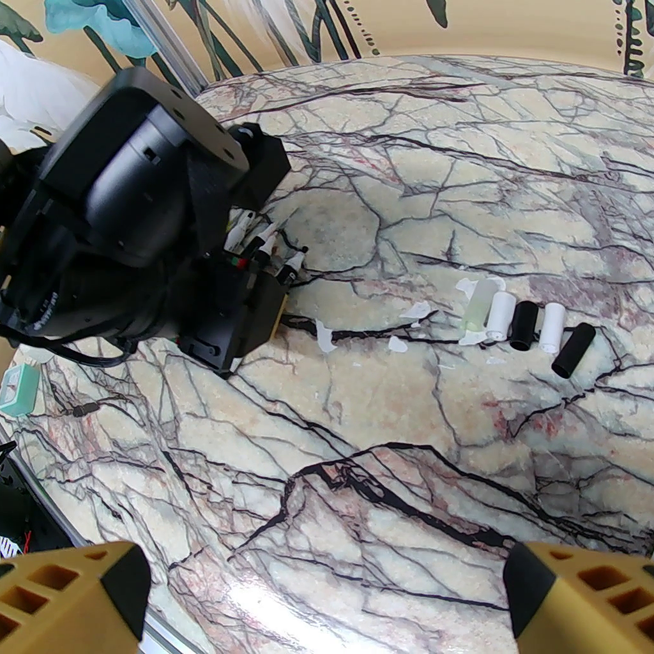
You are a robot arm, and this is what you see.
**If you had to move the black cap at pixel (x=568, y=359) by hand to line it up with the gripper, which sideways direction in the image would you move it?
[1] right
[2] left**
2

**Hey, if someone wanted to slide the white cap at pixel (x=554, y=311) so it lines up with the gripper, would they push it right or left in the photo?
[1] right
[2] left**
2

